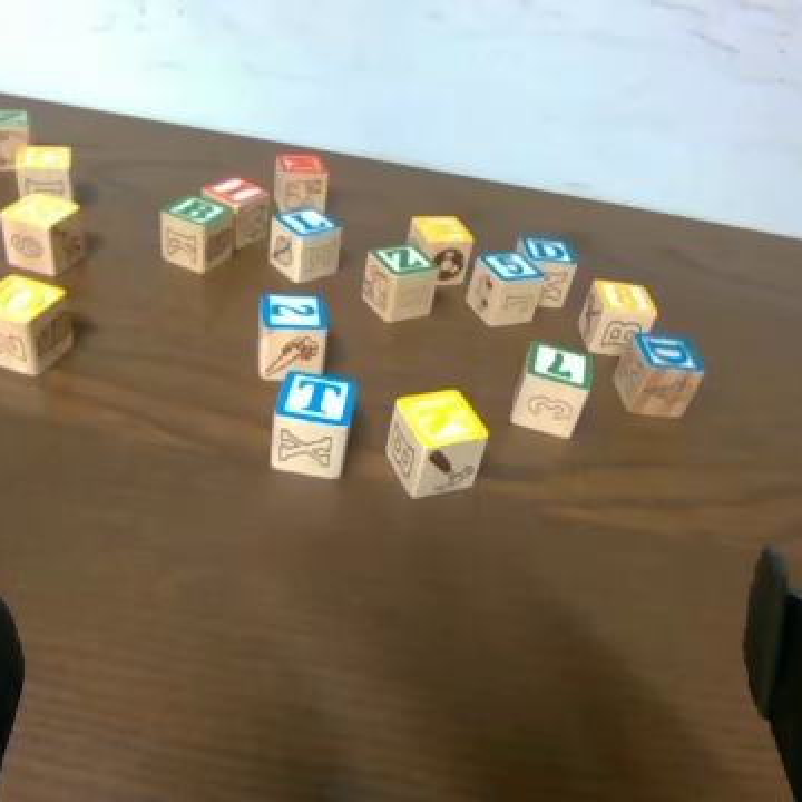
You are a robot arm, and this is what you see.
How wide do my fingers need to spread to hold the yellow cube at pixel (435, 431)? Use inches.
=> 1.7 inches
What's the grasp width for the blue-lettered wooden cube at pixel (310, 411)? Use inches.
=> 1.2 inches
Can you tell how far the blue-lettered wooden cube at pixel (310, 411) is from the camera? Use inches.
=> 11.1 inches
